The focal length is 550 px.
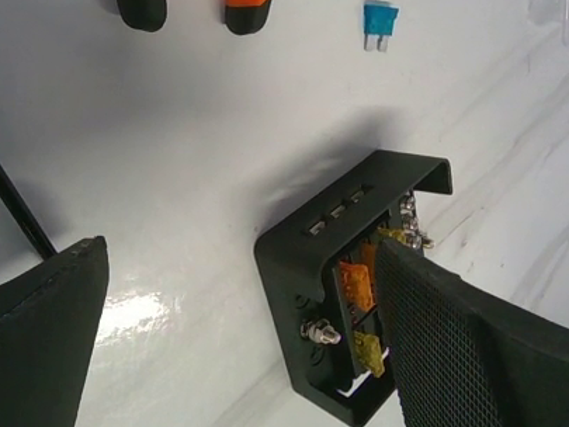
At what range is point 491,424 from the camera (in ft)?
0.28

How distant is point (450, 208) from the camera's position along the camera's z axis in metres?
0.32

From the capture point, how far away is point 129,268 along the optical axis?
0.17 meters

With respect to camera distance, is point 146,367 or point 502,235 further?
point 502,235

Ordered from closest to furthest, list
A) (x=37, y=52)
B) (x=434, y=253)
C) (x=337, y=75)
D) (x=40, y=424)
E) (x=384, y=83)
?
(x=40, y=424)
(x=37, y=52)
(x=337, y=75)
(x=384, y=83)
(x=434, y=253)

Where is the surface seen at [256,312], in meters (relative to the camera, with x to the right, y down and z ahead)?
(-0.012, 0.039, 0.224)

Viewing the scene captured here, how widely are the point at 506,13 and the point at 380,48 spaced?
12.5 cm

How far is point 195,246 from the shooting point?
0.19 m

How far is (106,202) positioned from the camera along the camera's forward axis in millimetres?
163

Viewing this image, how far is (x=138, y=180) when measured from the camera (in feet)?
0.56

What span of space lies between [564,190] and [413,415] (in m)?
0.39

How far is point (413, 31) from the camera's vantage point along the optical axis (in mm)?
260

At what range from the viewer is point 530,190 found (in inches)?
15.86

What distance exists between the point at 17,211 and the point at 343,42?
0.480 feet

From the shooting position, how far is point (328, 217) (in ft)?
0.71

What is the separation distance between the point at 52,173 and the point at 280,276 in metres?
0.09

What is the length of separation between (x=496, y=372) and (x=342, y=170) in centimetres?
16.7

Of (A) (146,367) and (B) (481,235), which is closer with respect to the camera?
(A) (146,367)

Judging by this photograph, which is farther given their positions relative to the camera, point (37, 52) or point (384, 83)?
point (384, 83)

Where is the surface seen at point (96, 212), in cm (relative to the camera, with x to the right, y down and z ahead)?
(-5.7, 0.0, 16.1)

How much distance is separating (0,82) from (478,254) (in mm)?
309

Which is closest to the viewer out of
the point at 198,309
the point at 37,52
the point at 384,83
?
the point at 37,52

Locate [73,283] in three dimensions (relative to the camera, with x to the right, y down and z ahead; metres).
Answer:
(-0.047, 0.016, 0.121)
